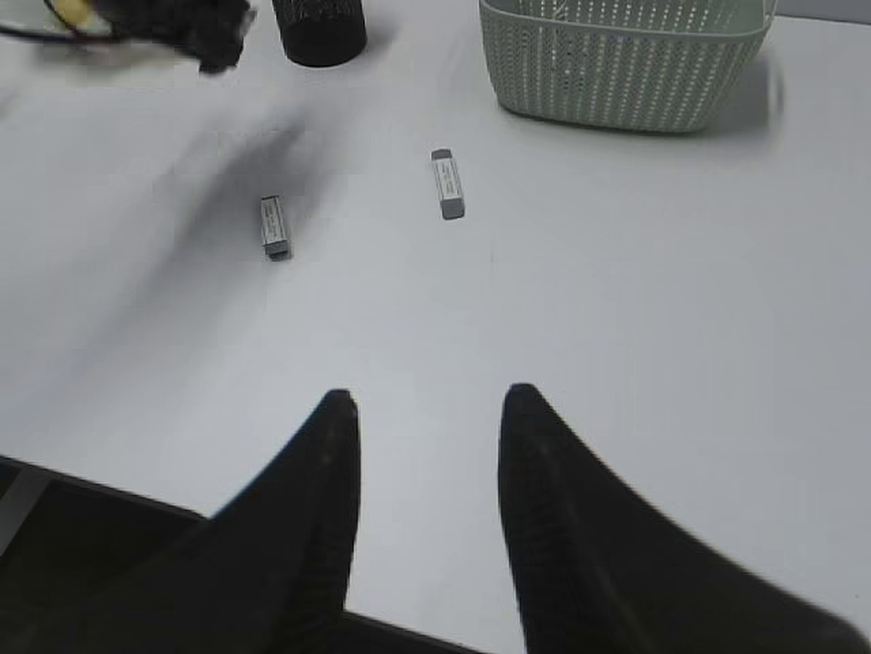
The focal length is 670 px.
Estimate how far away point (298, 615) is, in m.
0.071
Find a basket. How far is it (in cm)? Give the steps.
Pixel: (619, 71)
Edges: (487, 66), (743, 66)
Size in pixels = 743 − 487 = 256 px
True size ≈ 17.2 cm
Distance = focal length × true size / size in pixels = 670 × 17.2 / 256 = 45.0 cm
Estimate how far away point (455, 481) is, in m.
0.339
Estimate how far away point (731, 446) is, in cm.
34.2
